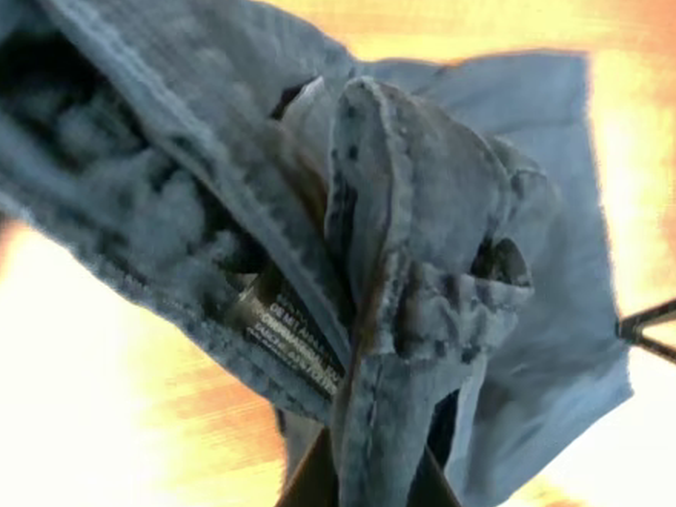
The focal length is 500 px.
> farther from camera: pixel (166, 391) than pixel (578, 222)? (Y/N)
N
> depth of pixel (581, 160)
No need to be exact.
Around 40 centimetres
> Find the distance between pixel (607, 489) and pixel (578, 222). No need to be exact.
Around 25 centimetres
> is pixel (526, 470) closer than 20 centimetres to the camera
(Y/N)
N
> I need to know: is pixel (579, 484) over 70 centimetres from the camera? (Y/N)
N
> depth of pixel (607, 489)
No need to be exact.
Around 43 centimetres
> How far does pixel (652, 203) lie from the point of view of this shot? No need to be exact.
Around 43 centimetres
